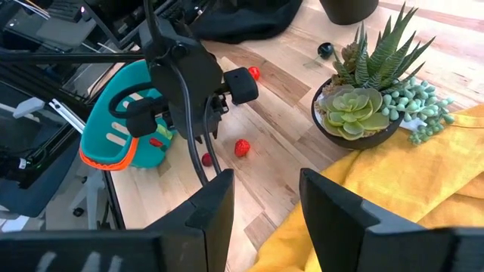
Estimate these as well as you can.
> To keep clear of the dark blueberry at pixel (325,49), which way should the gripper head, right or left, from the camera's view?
left
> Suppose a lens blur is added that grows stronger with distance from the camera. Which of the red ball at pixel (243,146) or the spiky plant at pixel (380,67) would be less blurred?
the spiky plant
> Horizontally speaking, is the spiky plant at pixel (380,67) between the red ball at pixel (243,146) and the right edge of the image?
yes
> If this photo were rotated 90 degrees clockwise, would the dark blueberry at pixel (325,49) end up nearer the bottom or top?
bottom
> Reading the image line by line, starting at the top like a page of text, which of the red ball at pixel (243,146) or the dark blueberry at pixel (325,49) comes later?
the red ball
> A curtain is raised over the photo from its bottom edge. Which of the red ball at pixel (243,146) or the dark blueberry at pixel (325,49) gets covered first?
the red ball
